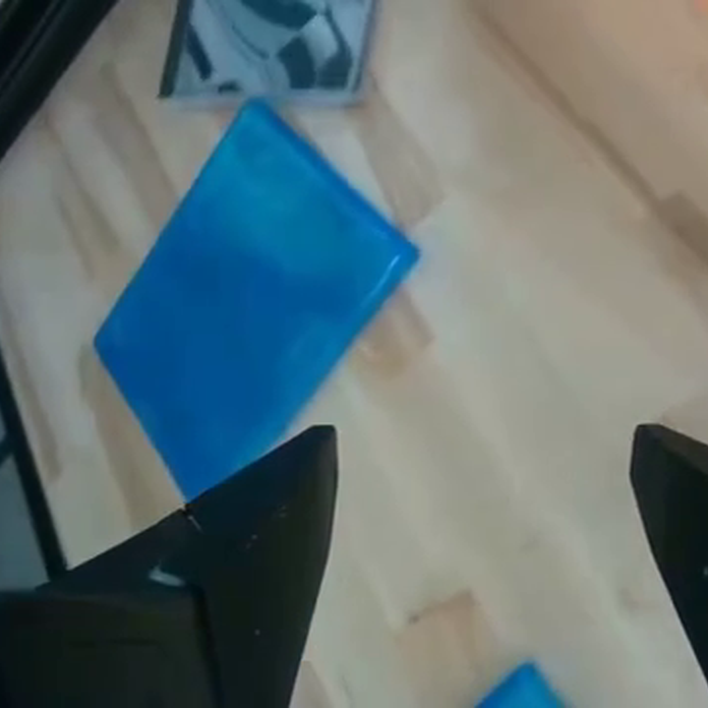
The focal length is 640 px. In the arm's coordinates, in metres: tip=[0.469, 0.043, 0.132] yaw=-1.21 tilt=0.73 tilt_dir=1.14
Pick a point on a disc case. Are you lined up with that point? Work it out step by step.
Disc case: pixel (270, 50)
Going straight down, the gripper lands at: (678, 451)
Gap right in the picture: about -0.191 m
Gap up in the picture: about 0.205 m
Picture right, in the arm's axes = (cos(yaw), sin(yaw)) = (cos(-1.21), sin(-1.21)) = (0.353, -0.936)
Picture up, in the arm's axes = (-sin(yaw), cos(yaw)) = (0.936, 0.353)
Move = gap right * picture right + gap up * picture up = -0.191 * (0.353, -0.936) + 0.205 * (0.936, 0.353) = (0.124, 0.251) m
New position = tip + move = (0.469, 0.043) + (0.124, 0.251) = (0.593, 0.294) m
Distance to move = sqrt(0.124^2 + 0.251^2) = 0.280 m
Lined up (within 0.02 m)? 0.280 >= 0.02, so no
